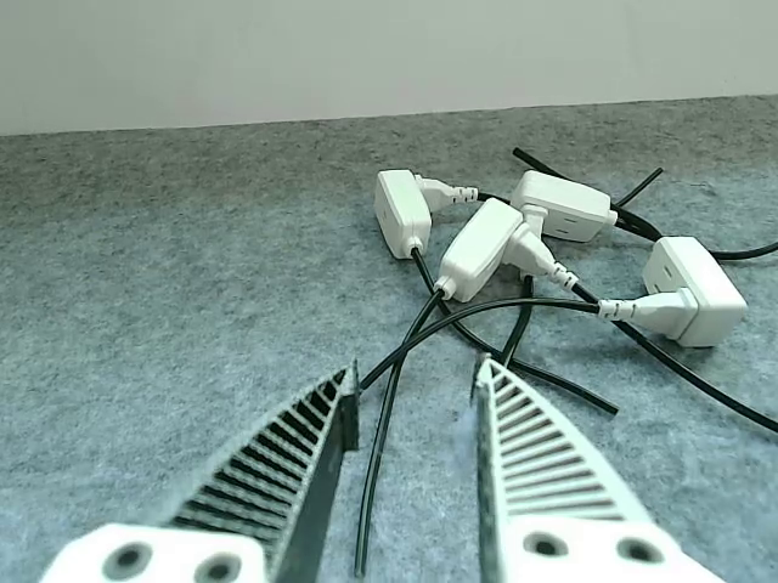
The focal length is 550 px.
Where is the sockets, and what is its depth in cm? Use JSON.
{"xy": [480, 245], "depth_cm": 28.1}
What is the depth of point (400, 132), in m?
0.46
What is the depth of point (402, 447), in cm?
23.2
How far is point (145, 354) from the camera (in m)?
0.28
